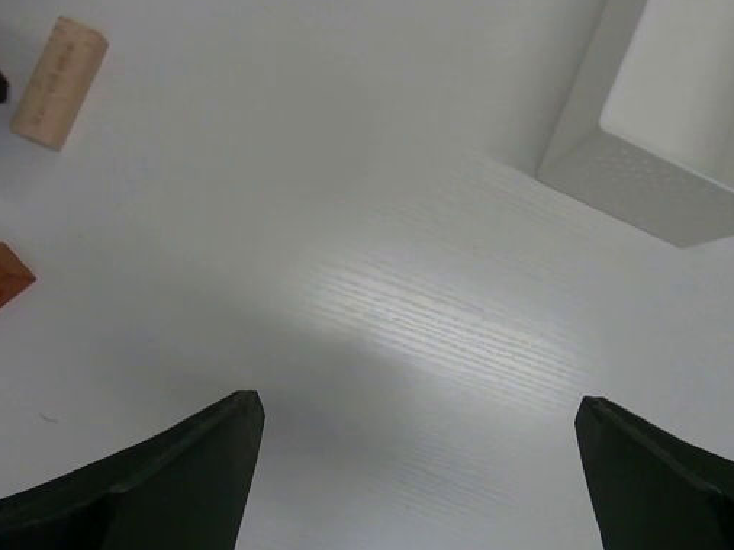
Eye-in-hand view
Comparing the gripper with the tan rectangle near <74, 51>, is the gripper the one farther to the right?
[A] Yes
[B] No
[A] Yes

Without moving the gripper, would the white perforated tray near <707, 93> need to be moved left to get in line with it?
[A] No
[B] Yes
[B] Yes

